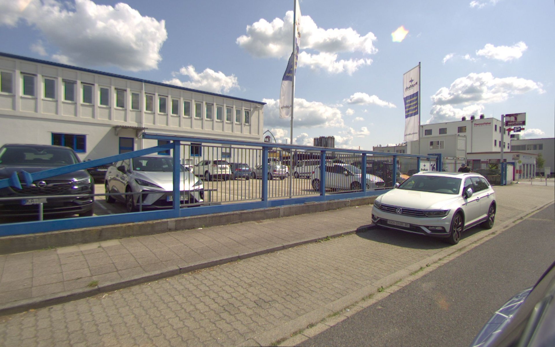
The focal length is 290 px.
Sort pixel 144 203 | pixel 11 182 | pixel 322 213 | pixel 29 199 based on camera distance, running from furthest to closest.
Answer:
pixel 322 213 > pixel 144 203 > pixel 29 199 > pixel 11 182

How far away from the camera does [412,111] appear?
54.7 ft

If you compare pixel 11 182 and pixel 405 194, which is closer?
pixel 11 182

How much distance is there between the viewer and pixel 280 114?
1086 cm

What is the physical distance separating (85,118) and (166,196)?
59.8ft

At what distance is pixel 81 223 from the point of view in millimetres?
5102

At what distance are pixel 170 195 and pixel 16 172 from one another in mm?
2642

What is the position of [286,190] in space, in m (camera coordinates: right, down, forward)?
(0.67, 1.00, 14.88)

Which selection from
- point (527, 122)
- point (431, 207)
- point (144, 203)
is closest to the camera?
point (431, 207)

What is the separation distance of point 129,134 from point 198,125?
5.89 meters

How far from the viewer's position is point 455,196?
6929mm

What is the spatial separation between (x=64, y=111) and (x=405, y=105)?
22.7m

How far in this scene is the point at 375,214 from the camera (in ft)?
23.5

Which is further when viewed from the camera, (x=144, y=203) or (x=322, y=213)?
(x=322, y=213)

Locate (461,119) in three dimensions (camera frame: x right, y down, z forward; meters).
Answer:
(48.45, -12.47, 73.98)

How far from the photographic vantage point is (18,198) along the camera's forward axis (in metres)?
4.85

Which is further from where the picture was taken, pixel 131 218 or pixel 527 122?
pixel 527 122

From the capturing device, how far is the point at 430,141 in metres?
37.3

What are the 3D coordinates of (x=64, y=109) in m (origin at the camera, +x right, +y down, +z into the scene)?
(-14.51, -4.08, 19.91)

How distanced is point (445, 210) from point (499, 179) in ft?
94.6

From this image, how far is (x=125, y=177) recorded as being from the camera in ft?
24.3

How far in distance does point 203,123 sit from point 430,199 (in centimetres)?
2295

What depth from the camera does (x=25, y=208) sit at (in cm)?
507
